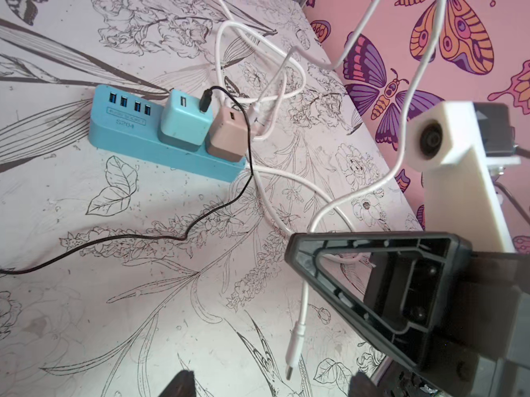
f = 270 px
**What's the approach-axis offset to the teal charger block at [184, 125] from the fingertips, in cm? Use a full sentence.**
In the pointing direction, the distance still to close between the jaws and the teal charger block at [184, 125] is 20.9 cm.

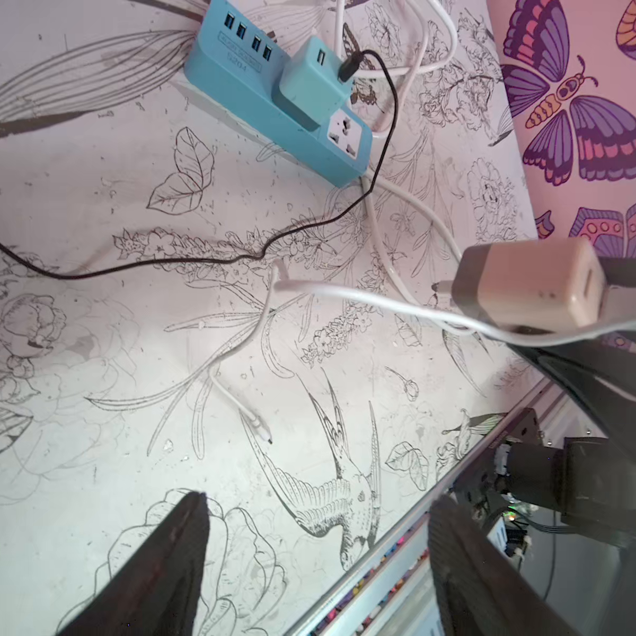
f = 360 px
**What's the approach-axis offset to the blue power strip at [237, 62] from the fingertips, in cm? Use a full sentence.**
In the pointing direction, the distance still to close between the jaws and the blue power strip at [237, 62] is 23.6 cm.

